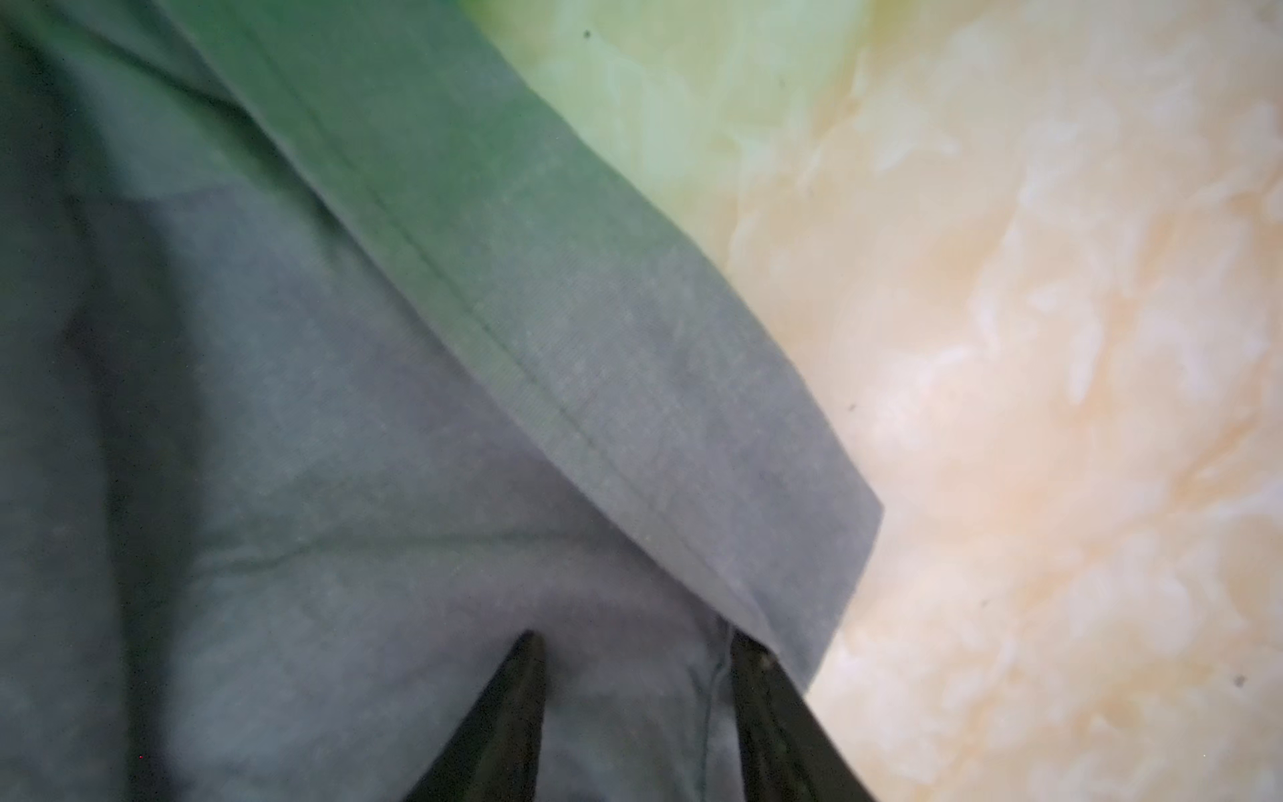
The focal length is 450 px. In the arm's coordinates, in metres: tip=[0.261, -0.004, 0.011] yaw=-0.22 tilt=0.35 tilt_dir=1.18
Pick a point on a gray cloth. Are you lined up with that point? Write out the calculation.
Gray cloth: at (403, 410)
Where the gripper would land: (632, 657)
Error right in the image: about -0.044 m
Error up in the image: about 0.050 m
Image right, in the arm's axes = (cos(yaw), sin(yaw)) = (cos(-0.22), sin(-0.22)) = (0.976, -0.218)
Image up, in the arm's axes = (-sin(yaw), cos(yaw)) = (0.218, 0.976)
Move = error right * image right + error up * image up = -0.044 * (0.976, -0.218) + 0.050 * (0.218, 0.976) = (-0.032, 0.058) m
Goal = tip + move = (0.261, -0.004) + (-0.032, 0.058) = (0.229, 0.054) m
Distance to move = sqrt((-0.032)^2 + 0.058^2) = 0.066 m
Lined up (within 0.02 m)? 0.066 >= 0.02, so no
